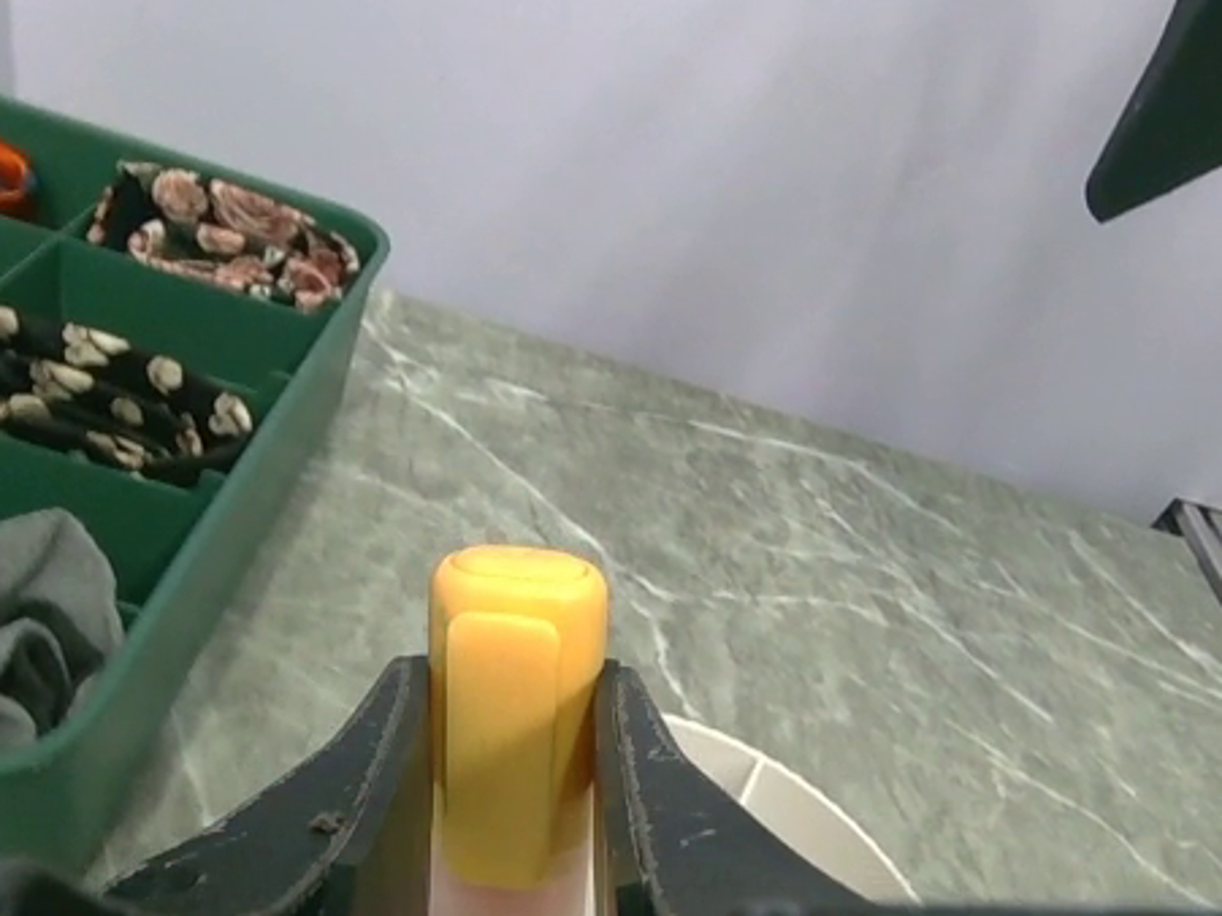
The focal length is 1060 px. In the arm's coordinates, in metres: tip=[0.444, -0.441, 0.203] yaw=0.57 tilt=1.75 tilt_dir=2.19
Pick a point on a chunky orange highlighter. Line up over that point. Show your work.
Chunky orange highlighter: at (521, 611)
Where the gripper would land: (526, 688)
Gap right in the picture ~ -0.004 m
Gap up in the picture ~ -0.006 m, after correcting for the viewing angle (in raw pixels, the point is above the landing spot)
Picture right, in the arm's axes = (cos(yaw), sin(yaw)) = (cos(0.57), sin(0.57)) = (0.842, 0.540)
Picture up, in the arm's axes = (-sin(yaw), cos(yaw)) = (-0.540, 0.842)
Move = gap right * picture right + gap up * picture up = -0.004 * (0.842, 0.540) + (-0.006) * (-0.540, 0.842) = (0.000, -0.007) m
Goal = tip + move = (0.444, -0.441) + (0.000, -0.007) = (0.444, -0.448) m
Length of the move = sqrt(0.000**2 + (-0.007)**2) = 0.007 m
Lined up already (within 0.02 m)? 0.007 < 0.02, so yes
